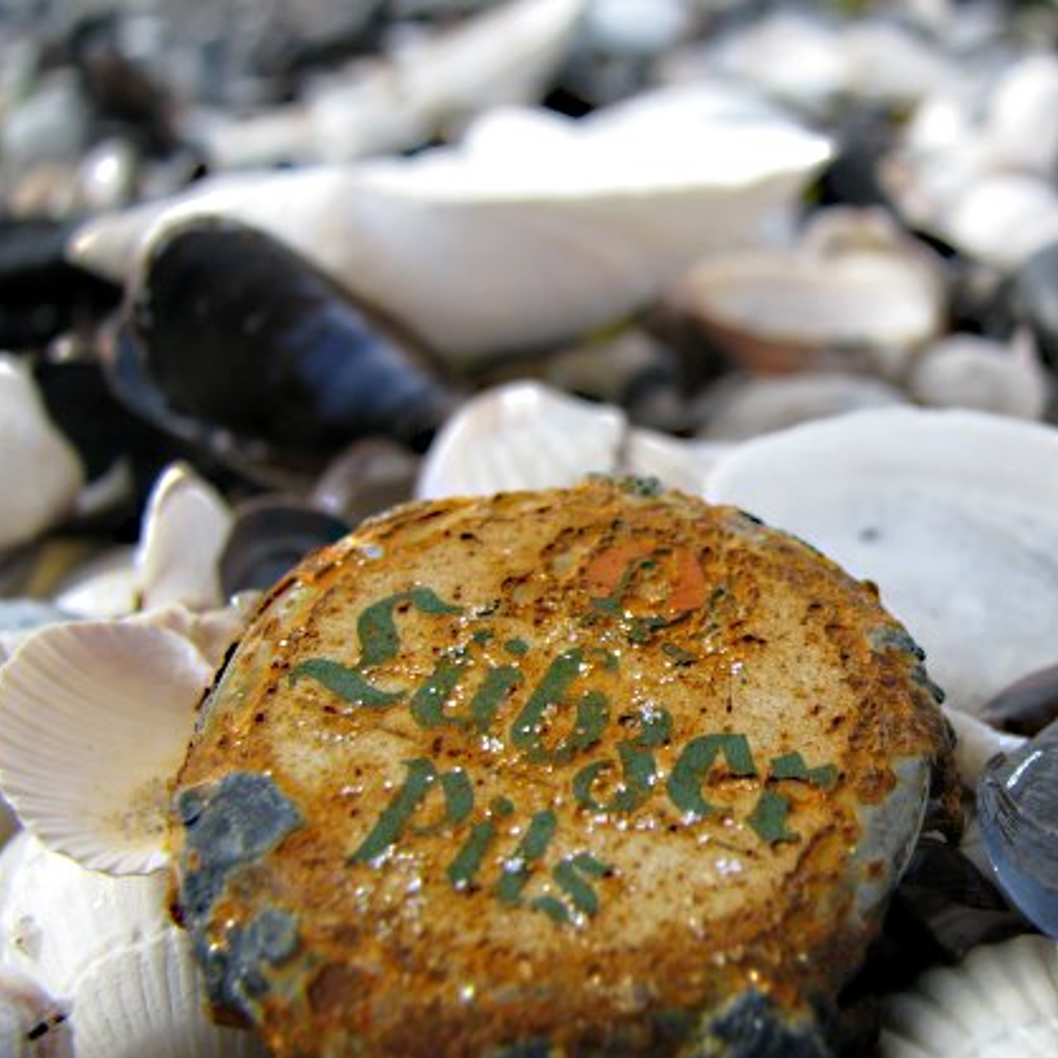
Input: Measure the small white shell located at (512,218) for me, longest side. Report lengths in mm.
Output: 54
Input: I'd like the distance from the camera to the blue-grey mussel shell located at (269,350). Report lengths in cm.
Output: 14.0
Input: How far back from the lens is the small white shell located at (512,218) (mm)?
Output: 151
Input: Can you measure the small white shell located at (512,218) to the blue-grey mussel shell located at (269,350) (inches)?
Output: 0.8
